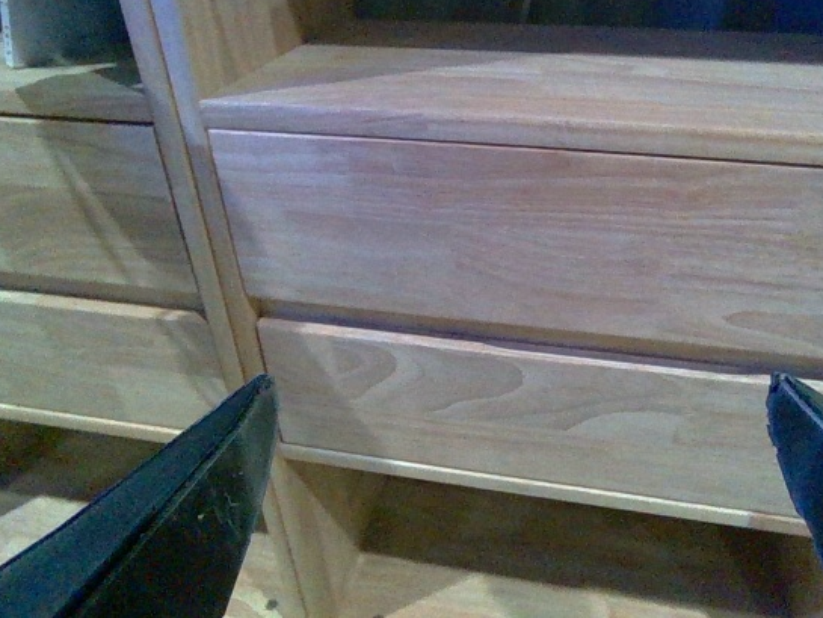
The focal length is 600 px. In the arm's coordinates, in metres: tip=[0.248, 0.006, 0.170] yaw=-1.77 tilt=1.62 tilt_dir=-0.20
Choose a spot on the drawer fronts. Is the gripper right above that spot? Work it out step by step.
Drawer fronts: pixel (591, 227)
Going straight down, the gripper lands at: (515, 547)
Gap right in the picture ~ 0.063 m
Gap up in the picture ~ 0.260 m
Picture right, in the arm's axes = (cos(yaw), sin(yaw)) = (cos(-1.77), sin(-1.77)) = (-0.198, -0.980)
Picture up, in the arm's axes = (-sin(yaw), cos(yaw)) = (0.980, -0.198)
Move = gap right * picture right + gap up * picture up = 0.063 * (-0.198, -0.980) + 0.260 * (0.980, -0.198) = (0.242, -0.113) m
Goal = tip + move = (0.248, 0.006) + (0.242, -0.113) = (0.490, -0.107) m
Length of the move = sqrt(0.242**2 + (-0.113)**2) = 0.267 m
Lined up (within 0.02 m)? 0.267 >= 0.02, so no
